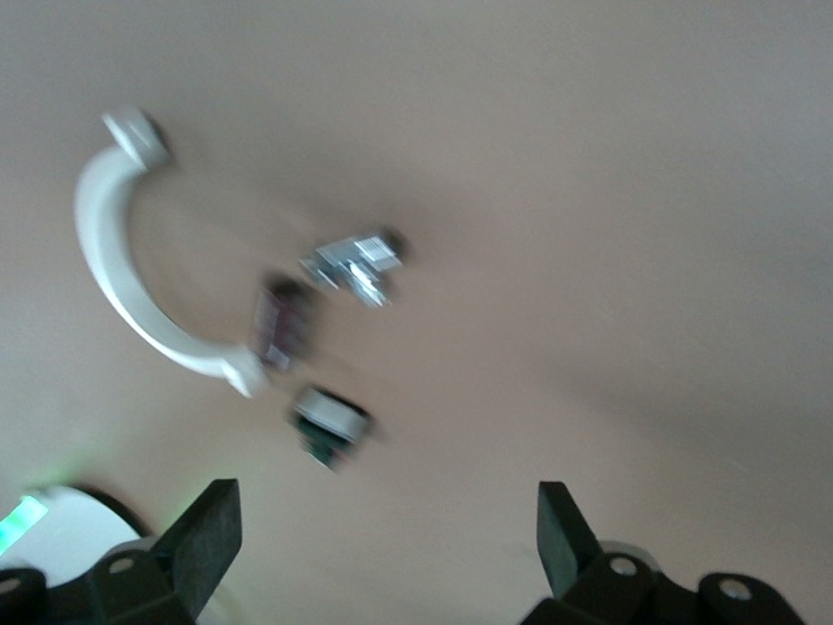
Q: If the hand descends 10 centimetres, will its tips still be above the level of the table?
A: Yes.
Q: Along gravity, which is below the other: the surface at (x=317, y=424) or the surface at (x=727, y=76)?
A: The surface at (x=727, y=76).
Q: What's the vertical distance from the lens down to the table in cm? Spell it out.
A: Twenty-eight centimetres.
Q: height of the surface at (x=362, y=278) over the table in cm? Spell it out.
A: Two centimetres.
